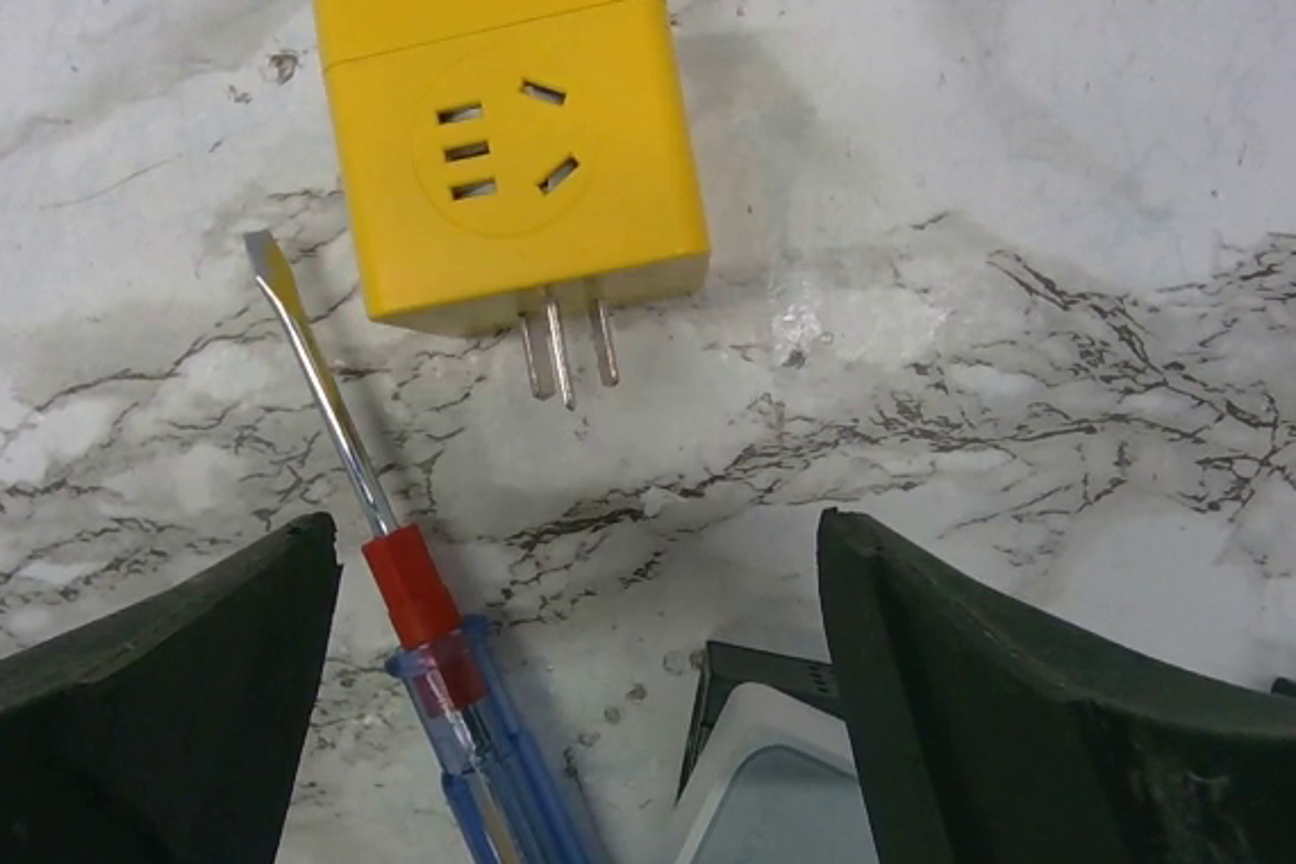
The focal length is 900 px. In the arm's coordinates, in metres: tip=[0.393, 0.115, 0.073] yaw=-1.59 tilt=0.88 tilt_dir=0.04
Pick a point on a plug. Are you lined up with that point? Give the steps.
Plug: at (505, 101)
Spot straight below the gripper: (613, 507)
Offset right in the image ≈ -0.010 m
Offset up in the image ≈ 0.072 m
Image right, in the arm's axes = (cos(yaw), sin(yaw)) = (cos(-1.59), sin(-1.59)) = (-0.019, -1.000)
Image up, in the arm's axes = (-sin(yaw), cos(yaw)) = (1.000, -0.019)
Move = offset right * image right + offset up * image up = -0.010 * (-0.019, -1.000) + 0.072 * (1.000, -0.019) = (0.072, 0.009) m
Goal = tip + move = (0.393, 0.115) + (0.072, 0.009) = (0.465, 0.124) m
Length of the move = sqrt(0.072^2 + 0.009^2) = 0.073 m
Lined up (within 0.02 m)? 0.073 >= 0.02, so no
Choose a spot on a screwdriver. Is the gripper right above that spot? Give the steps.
Screwdriver: at (530, 856)
Spot straight below the gripper: (613, 507)
Offset right in the image ≈ -0.018 m
Offset up in the image ≈ -0.075 m
Image right, in the arm's axes = (cos(yaw), sin(yaw)) = (cos(-1.59), sin(-1.59)) = (-0.019, -1.000)
Image up, in the arm's axes = (-sin(yaw), cos(yaw)) = (1.000, -0.019)
Move = offset right * image right + offset up * image up = -0.018 * (-0.019, -1.000) + (-0.075) * (1.000, -0.019) = (-0.075, 0.019) m
Goal = tip + move = (0.393, 0.115) + (-0.075, 0.019) = (0.318, 0.134) m
Length of the move = sqrt((-0.075)^2 + 0.019^2) = 0.077 m
Lined up (within 0.02 m)? 0.077 >= 0.02, so no
